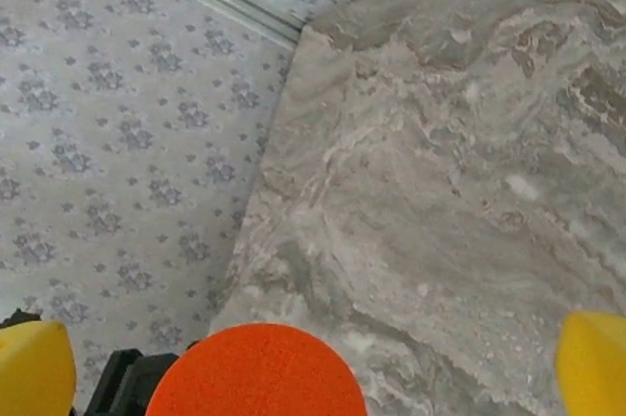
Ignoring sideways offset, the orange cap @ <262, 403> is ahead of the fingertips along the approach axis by 0.8 inches.
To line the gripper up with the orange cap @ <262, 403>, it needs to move 0.4 inches to the left.
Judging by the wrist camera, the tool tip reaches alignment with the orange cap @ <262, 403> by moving down.
